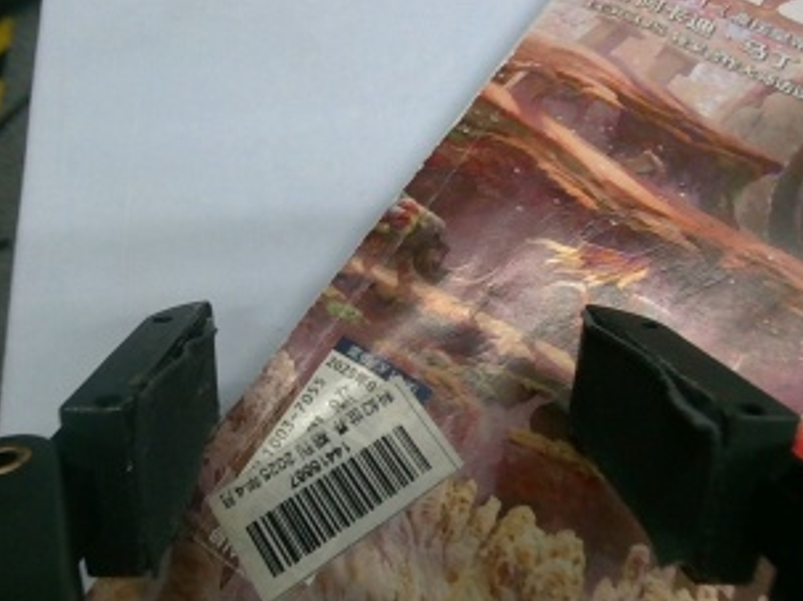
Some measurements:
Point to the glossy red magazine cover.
(597, 258)
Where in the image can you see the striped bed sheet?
not in this picture
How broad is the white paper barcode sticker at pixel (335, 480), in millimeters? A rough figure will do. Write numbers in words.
twenty millimetres
